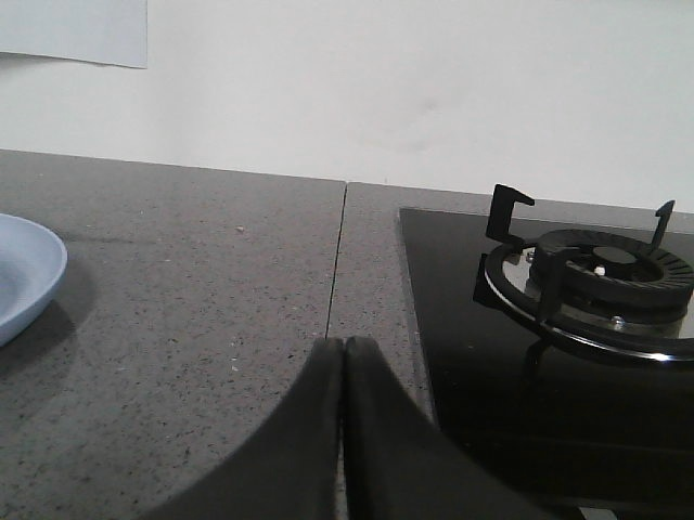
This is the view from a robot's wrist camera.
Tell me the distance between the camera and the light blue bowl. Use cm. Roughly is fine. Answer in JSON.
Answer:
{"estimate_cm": 35}
